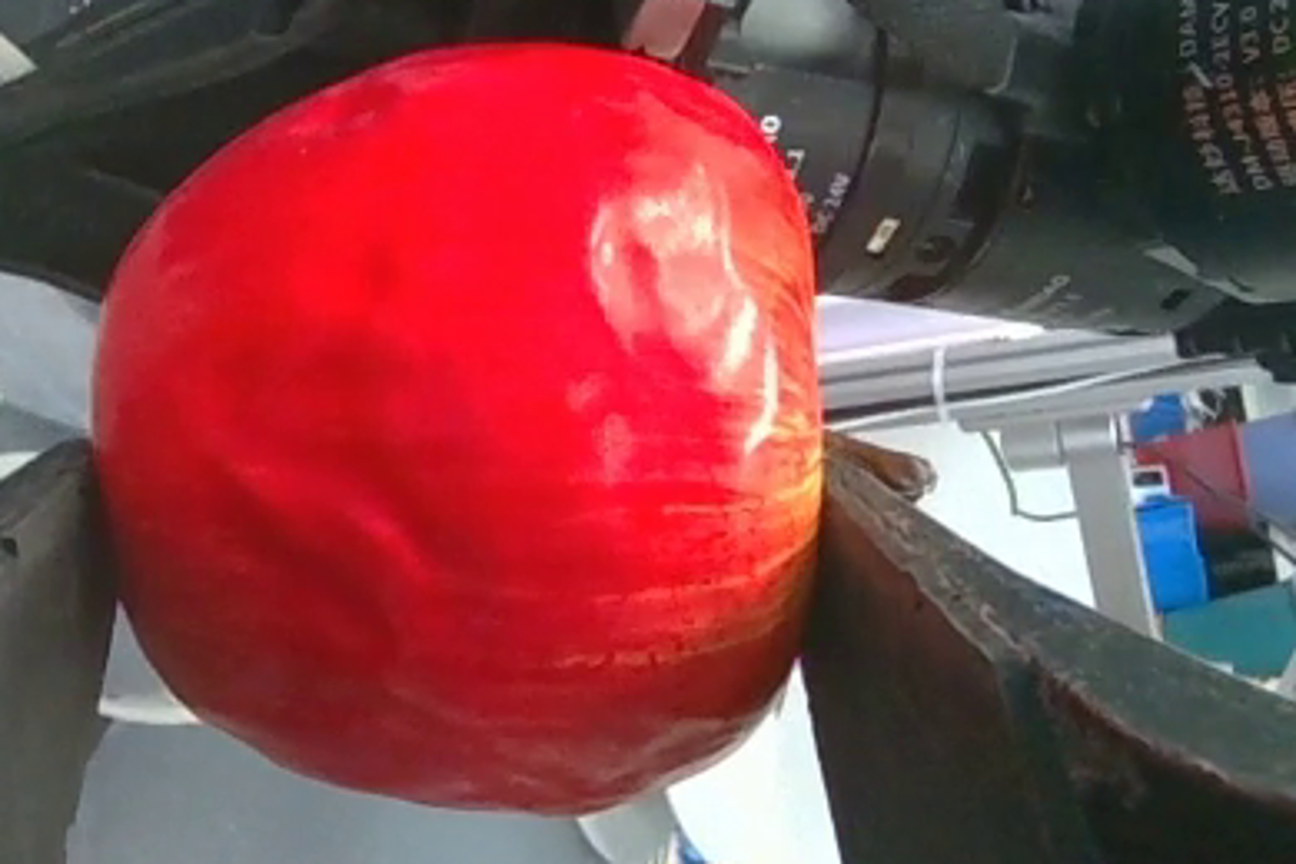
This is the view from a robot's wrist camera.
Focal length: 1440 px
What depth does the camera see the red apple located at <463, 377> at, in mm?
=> Around 114 mm.
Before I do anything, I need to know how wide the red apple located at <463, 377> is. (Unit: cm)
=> Around 6.5 cm.
